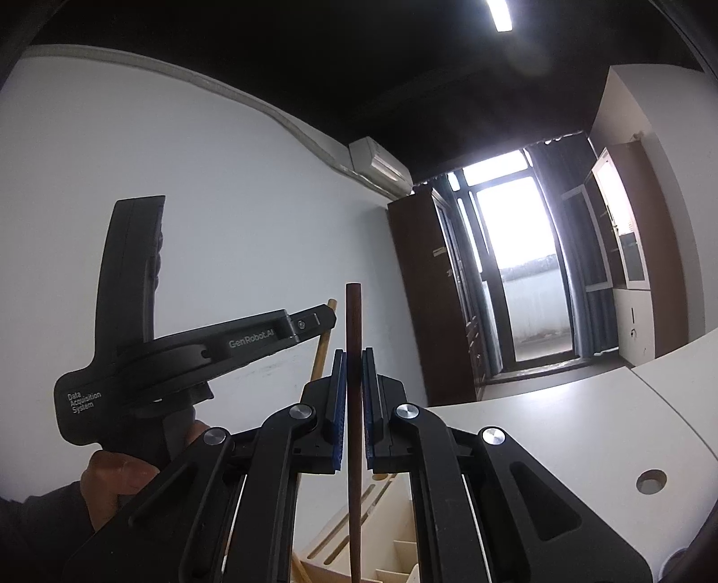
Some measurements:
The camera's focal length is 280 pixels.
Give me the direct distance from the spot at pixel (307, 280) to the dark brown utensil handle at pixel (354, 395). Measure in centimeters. roughly 118.7 centimeters
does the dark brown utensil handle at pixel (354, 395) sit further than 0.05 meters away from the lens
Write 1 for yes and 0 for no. 1
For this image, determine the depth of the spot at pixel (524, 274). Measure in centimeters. roughly 247.0 centimeters
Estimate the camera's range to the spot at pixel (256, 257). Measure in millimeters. roughly 1041 millimeters
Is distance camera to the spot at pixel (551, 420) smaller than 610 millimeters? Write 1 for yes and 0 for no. 1
